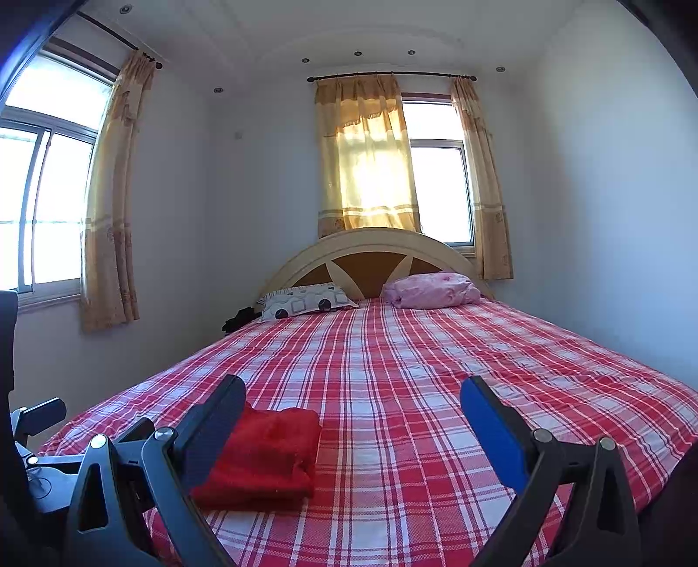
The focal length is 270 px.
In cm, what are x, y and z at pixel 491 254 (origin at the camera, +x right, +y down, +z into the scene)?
(112.8, -37.7, 193.3)

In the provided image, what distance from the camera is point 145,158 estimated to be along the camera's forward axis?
1386mm

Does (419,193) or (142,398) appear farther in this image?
(419,193)

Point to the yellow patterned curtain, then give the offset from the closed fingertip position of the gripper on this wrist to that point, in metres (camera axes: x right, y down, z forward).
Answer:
(371, 166), offset (0.157, -1.141, 1.873)

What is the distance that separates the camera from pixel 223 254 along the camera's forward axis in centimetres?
224.7

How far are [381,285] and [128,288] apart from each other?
5.962 ft

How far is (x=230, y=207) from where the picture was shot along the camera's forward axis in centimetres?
219.8

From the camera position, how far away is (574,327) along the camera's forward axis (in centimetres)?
158.0

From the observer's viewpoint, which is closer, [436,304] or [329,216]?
[436,304]

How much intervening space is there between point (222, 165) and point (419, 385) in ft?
8.55

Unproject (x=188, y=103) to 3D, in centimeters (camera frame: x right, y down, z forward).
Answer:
(-160.9, -195.3, 172.4)

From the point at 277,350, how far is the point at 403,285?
3.291ft

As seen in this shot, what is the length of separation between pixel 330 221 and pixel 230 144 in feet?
4.49

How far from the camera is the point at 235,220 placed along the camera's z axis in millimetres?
2207

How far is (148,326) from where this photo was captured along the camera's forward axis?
148.2 cm

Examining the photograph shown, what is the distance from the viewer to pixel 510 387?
533 millimetres

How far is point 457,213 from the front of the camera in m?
2.07

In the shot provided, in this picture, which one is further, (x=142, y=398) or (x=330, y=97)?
(x=330, y=97)
